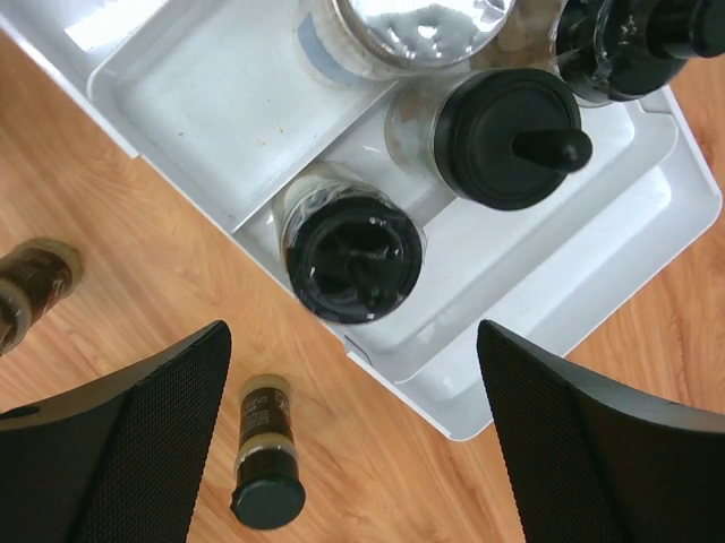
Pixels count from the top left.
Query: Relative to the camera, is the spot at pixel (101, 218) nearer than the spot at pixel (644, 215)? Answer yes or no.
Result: yes
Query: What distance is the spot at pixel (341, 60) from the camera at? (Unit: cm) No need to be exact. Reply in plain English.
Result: Roughly 17 cm from the viewpoint.
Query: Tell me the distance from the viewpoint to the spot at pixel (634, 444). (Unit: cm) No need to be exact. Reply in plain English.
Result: That's 7 cm.
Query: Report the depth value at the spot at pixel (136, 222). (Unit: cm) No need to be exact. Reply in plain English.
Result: The camera is 28 cm from the spot at pixel (136, 222).
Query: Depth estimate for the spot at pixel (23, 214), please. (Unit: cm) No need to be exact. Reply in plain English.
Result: I'd say 26 cm.
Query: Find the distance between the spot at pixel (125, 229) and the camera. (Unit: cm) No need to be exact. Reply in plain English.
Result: About 28 cm from the camera.
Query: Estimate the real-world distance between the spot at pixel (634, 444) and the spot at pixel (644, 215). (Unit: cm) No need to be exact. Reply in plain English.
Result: About 36 cm.
